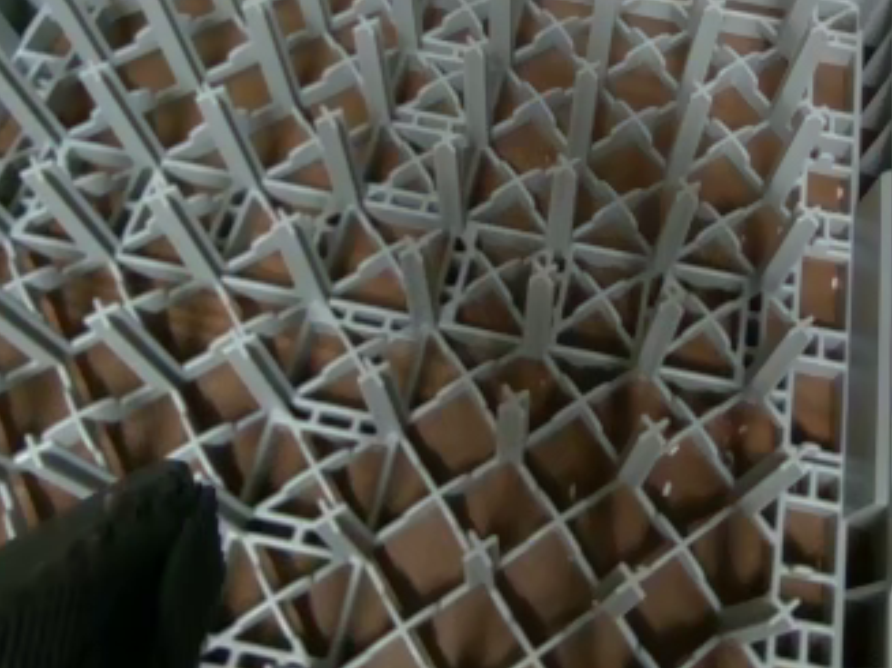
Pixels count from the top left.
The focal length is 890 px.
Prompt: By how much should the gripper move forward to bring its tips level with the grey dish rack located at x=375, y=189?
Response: 34.1cm

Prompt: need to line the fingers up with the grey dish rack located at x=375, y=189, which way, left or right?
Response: left

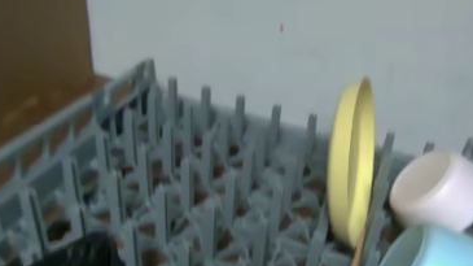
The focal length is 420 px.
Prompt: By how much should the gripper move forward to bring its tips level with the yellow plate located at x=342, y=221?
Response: 24.9cm

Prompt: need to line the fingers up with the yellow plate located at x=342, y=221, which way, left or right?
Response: right

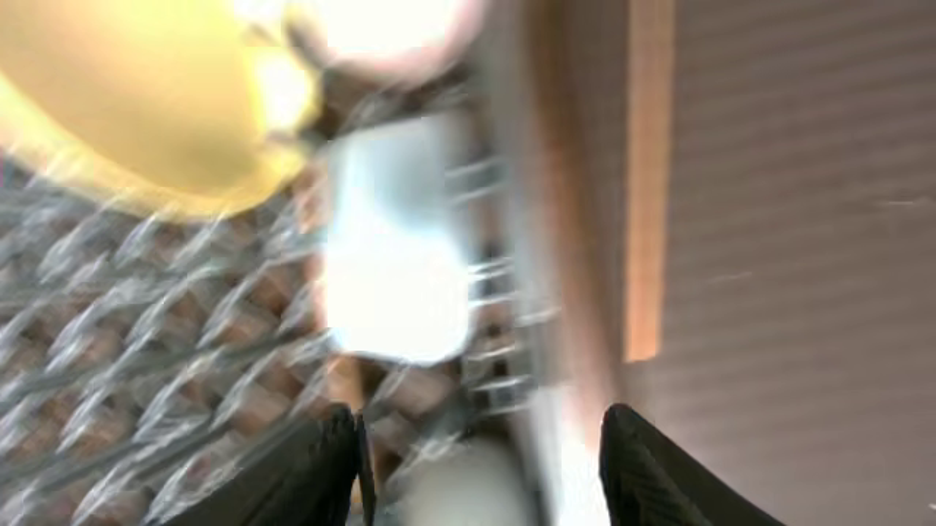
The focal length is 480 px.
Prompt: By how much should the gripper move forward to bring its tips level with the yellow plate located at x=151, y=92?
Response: 17.8cm

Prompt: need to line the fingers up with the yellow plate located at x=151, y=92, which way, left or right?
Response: left

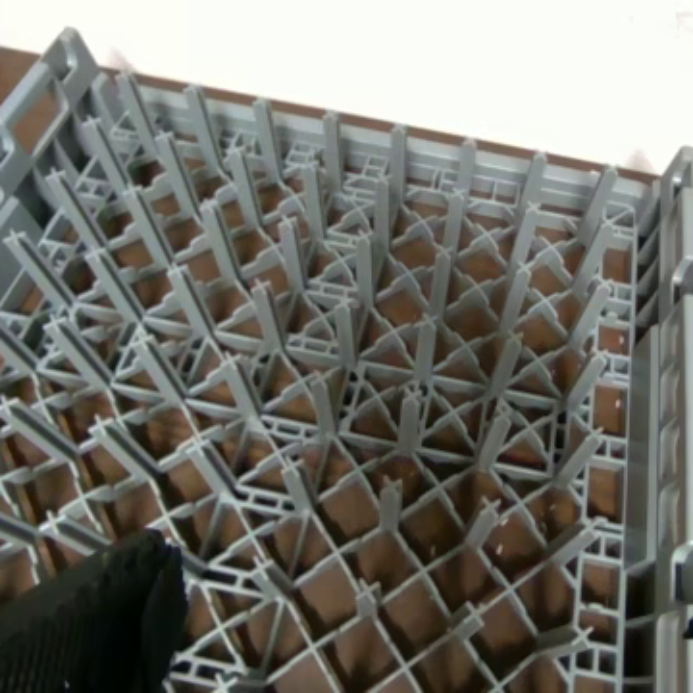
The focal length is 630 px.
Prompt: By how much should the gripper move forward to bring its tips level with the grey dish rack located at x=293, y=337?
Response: 34.3cm

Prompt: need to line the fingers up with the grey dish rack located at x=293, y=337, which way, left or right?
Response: left

